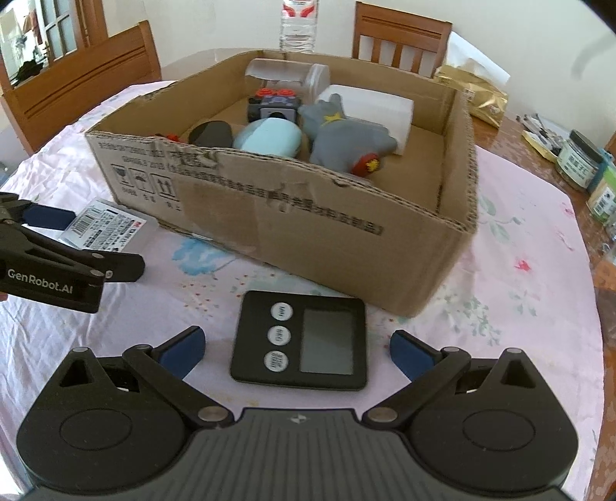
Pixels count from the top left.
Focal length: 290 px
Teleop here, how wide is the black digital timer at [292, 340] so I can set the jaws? 2.7 in
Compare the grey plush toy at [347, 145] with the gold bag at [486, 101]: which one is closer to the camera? the grey plush toy
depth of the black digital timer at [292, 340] 5.7 in
